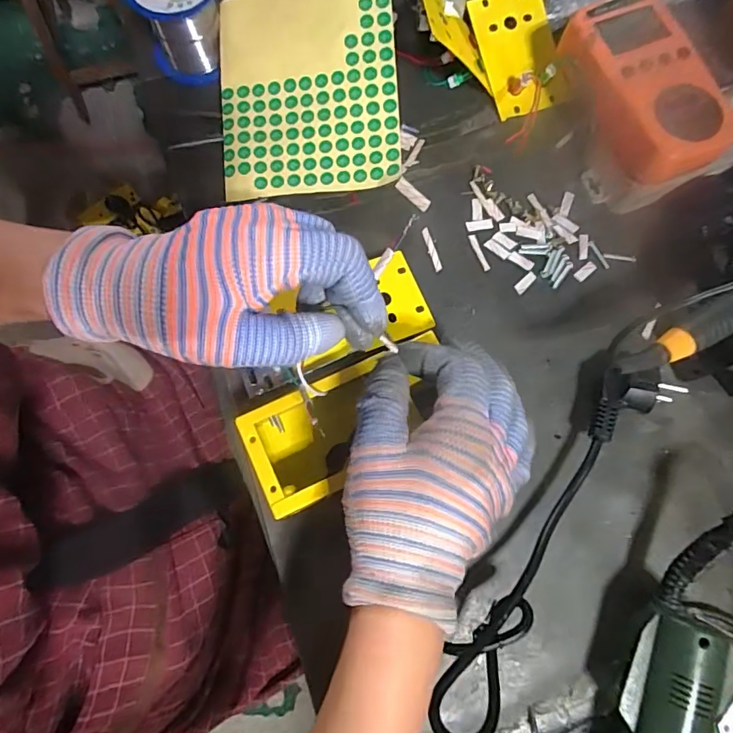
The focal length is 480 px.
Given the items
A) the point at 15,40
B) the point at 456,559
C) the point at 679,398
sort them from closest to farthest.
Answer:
the point at 456,559 < the point at 679,398 < the point at 15,40

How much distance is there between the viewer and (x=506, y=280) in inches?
13.62

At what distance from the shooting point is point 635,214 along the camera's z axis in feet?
1.158

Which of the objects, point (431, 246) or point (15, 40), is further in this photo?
point (15, 40)

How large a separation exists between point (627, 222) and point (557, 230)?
5.3 cm

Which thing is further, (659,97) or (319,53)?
(319,53)

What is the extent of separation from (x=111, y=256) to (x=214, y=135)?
0.193m

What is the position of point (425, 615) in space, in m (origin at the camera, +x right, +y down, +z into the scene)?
(0.023, 0.097, 0.198)

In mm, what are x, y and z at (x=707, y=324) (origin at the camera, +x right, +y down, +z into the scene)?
(180, -23, 258)

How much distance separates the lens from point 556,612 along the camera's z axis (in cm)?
30.9

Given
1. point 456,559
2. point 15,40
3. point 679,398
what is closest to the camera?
point 456,559

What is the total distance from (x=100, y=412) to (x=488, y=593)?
0.300 meters

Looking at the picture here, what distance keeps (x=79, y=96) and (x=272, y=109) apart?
1.272 meters

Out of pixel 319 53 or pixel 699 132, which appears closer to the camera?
pixel 699 132

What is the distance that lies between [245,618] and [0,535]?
234 millimetres

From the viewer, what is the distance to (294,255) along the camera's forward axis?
202 mm

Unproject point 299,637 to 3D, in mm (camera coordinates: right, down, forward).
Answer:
(-61, 243, 452)

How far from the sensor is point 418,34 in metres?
0.379

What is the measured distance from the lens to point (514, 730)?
295 millimetres

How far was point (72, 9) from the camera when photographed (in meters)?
1.331

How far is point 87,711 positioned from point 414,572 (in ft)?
0.841

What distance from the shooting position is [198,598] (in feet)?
1.248

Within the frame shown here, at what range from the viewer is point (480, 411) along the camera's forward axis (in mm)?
223
